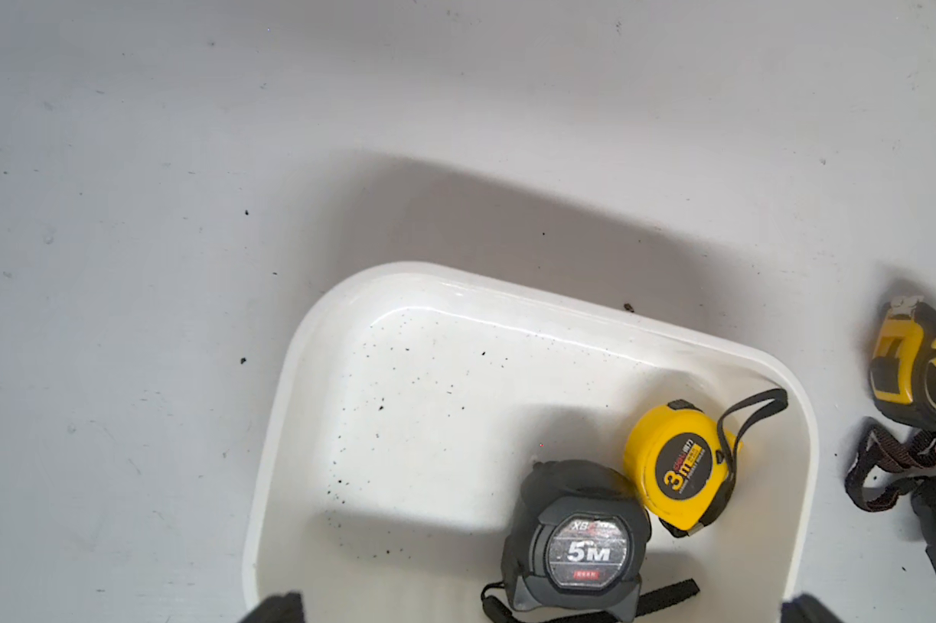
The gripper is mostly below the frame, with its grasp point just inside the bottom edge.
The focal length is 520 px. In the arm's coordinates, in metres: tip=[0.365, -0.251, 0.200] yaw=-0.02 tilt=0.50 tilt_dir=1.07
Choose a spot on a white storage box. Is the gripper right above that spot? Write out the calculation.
White storage box: pixel (450, 378)
Where the gripper would land: (456, 413)
Offset right in the picture: about -0.002 m
Offset up in the picture: about 0.018 m
Picture right, in the arm's axes = (cos(yaw), sin(yaw)) = (cos(-0.02), sin(-0.02)) = (1.000, -0.020)
Picture up, in the arm's axes = (-sin(yaw), cos(yaw)) = (0.020, 1.000)
Move = offset right * picture right + offset up * picture up = -0.002 * (1.000, -0.020) + 0.018 * (0.020, 1.000) = (-0.002, 0.018) m
New position = tip + move = (0.365, -0.251) + (-0.002, 0.018) = (0.363, -0.233) m
Length of the move = sqrt((-0.002)^2 + 0.018^2) = 0.018 m
Lined up (within 0.02 m)? 0.018 < 0.02, so yes
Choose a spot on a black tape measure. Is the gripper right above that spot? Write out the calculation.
Black tape measure: pixel (582, 524)
Where the gripper would land: (456, 413)
Offset right in the picture: about 0.057 m
Offset up in the picture: about -0.044 m
Picture right, in the arm's axes = (cos(yaw), sin(yaw)) = (cos(-0.02), sin(-0.02)) = (1.000, -0.020)
Picture up, in the arm's axes = (-sin(yaw), cos(yaw)) = (0.020, 1.000)
Move = offset right * picture right + offset up * picture up = 0.057 * (1.000, -0.020) + (-0.044) * (0.020, 1.000) = (0.056, -0.045) m
New position = tip + move = (0.365, -0.251) + (0.056, -0.045) = (0.421, -0.296) m
Length of the move = sqrt(0.056^2 + (-0.045)^2) = 0.072 m
Lined up (within 0.02 m)? 0.072 >= 0.02, so no
